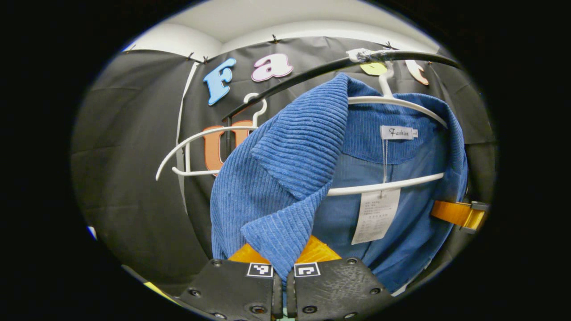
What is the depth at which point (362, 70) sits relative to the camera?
43.5 centimetres

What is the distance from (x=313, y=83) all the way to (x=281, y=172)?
1.824ft

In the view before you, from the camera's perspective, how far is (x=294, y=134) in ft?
0.337

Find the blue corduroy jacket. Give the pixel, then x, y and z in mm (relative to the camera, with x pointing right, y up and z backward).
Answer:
(285, 178), at (1, -12, -100)

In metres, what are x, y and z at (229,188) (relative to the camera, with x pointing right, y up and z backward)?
(-0.047, -0.025, -0.115)

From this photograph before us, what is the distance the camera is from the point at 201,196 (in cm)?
65.0

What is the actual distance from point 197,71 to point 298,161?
3.502 ft

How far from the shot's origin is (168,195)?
556 mm

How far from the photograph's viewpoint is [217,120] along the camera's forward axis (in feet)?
2.004

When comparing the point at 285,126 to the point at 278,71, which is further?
the point at 278,71

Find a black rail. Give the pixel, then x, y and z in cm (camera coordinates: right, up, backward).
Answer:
(339,67), at (7.0, 13.7, -13.0)

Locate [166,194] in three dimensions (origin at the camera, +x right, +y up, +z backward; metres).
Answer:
(-0.618, -0.186, -0.548)

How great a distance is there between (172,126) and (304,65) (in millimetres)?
762

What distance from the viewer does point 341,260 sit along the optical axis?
0.062 meters

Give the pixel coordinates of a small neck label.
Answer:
(398, 132)

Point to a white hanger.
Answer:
[392,100]

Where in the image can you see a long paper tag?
(375, 216)

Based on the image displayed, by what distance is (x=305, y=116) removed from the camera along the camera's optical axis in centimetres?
10.2

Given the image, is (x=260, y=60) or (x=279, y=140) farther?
(x=260, y=60)

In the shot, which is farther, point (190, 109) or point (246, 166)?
point (190, 109)

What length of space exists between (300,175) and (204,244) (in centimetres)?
97.7

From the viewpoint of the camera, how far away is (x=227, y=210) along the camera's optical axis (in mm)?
112
